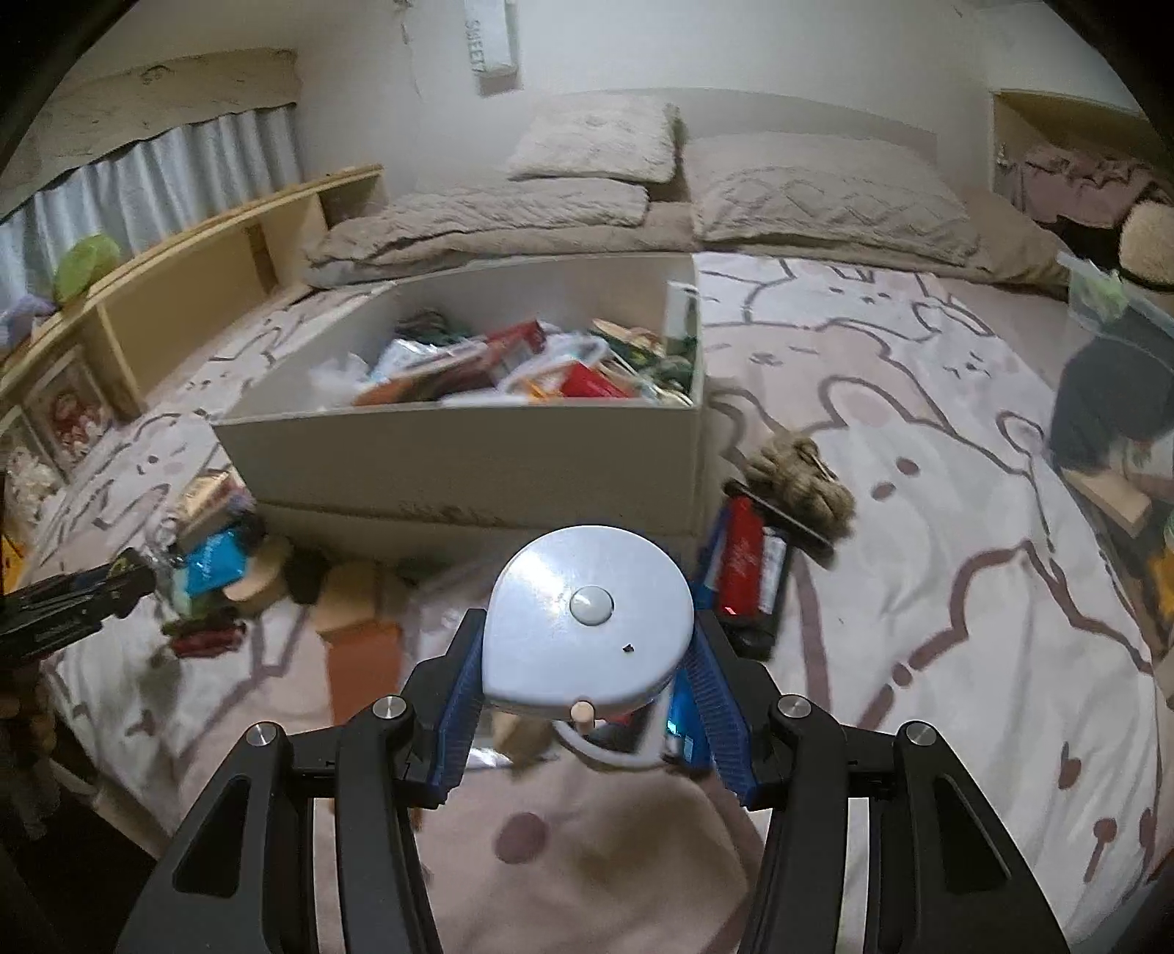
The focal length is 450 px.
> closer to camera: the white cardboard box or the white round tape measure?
The white round tape measure.
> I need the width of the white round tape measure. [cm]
4.9cm.
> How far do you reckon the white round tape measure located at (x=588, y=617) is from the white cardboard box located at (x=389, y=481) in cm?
16.0cm.
